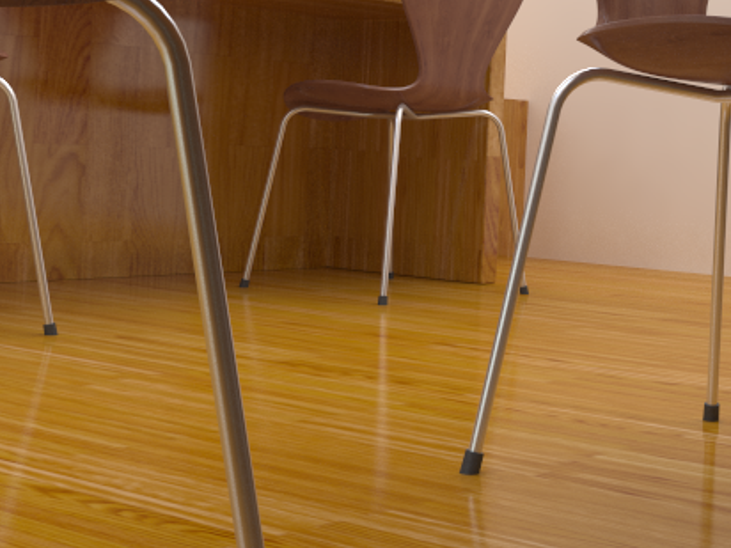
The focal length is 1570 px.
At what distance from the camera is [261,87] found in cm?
341

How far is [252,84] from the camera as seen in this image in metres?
3.39

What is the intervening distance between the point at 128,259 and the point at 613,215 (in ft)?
4.40

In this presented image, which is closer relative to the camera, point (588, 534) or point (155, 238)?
point (588, 534)

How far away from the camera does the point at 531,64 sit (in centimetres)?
413

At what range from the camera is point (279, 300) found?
2.84m

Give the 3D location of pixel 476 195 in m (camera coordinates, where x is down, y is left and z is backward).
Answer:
(-0.16, -0.23, -3.29)

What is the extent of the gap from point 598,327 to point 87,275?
1073 millimetres

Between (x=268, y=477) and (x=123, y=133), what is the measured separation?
1.89 m

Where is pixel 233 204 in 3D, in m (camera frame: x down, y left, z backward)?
(-0.15, 0.27, -3.38)

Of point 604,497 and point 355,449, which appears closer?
point 604,497

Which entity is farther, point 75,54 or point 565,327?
point 75,54

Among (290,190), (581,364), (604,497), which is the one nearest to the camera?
(604,497)

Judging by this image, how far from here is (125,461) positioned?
1.42 m

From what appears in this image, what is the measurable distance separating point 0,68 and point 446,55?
805mm

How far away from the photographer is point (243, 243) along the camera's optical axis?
3.41m

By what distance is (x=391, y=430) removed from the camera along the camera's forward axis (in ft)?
5.25

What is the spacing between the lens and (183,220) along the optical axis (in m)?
3.29

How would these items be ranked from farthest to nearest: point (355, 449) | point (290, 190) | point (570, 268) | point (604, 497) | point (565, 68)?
point (565, 68), point (570, 268), point (290, 190), point (355, 449), point (604, 497)

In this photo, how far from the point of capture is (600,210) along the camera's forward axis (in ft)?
13.1

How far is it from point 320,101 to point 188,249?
47 cm

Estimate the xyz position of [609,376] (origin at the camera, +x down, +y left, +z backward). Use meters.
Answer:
(0.13, -0.31, -2.00)

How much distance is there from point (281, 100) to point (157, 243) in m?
0.44
